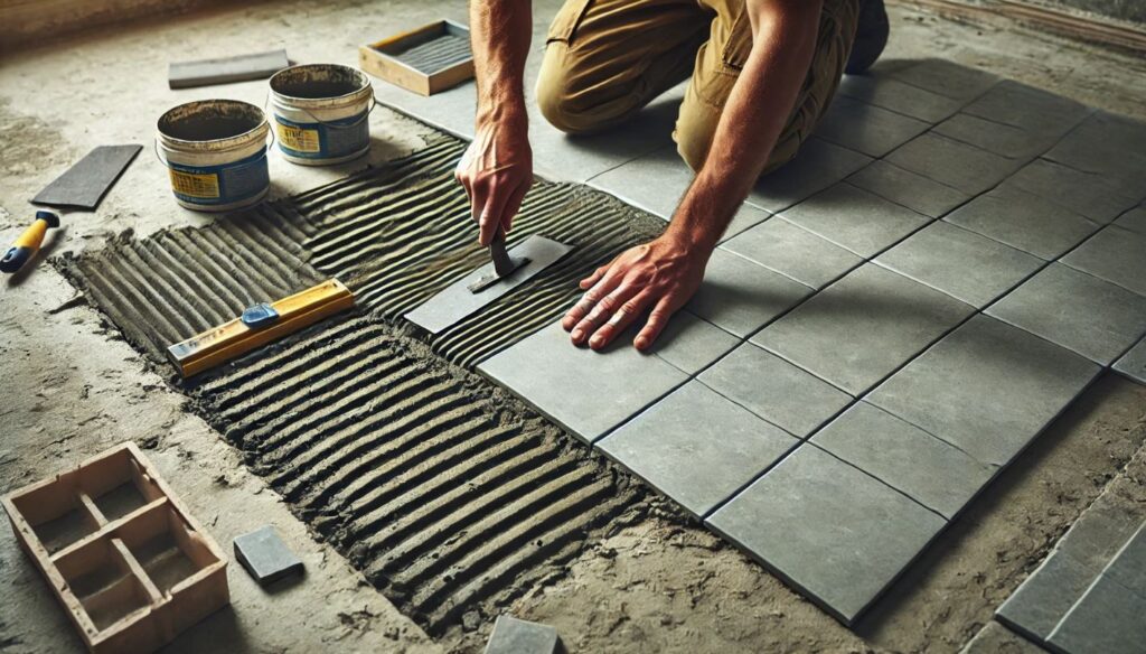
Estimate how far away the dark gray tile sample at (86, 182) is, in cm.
284.6
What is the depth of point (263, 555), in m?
1.729
